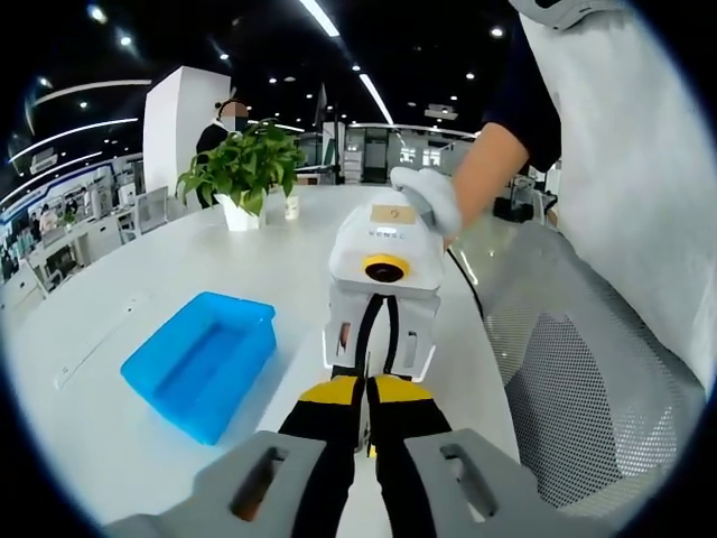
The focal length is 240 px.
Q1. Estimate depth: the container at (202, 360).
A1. 21.9 cm.

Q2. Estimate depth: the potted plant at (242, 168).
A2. 52.9 cm.

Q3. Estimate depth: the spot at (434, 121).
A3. 478.4 cm.

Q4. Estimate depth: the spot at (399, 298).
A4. 17.5 cm.

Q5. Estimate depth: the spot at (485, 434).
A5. 15.8 cm.

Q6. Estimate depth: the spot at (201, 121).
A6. 219.7 cm.

